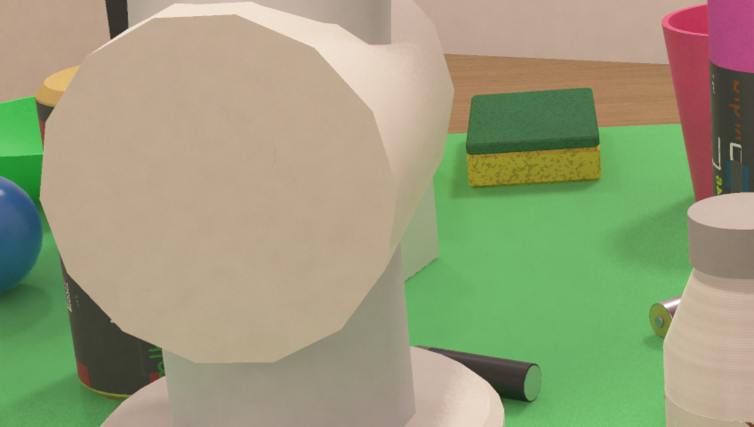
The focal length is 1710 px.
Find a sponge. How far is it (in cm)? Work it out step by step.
Pixel: (533, 138)
Edge pixels: (466, 142), (598, 133)
Size in pixels = sqrt((598 - 466)^2 + (142 - 133)^2) = 132 px
Real size: about 6.7 cm
Depth = focal length * real size / size in pixels = 1710 * 6.7 / 132 = 86.8 cm
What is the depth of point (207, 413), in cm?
51.0
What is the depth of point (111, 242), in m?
0.475
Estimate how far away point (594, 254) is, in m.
0.765
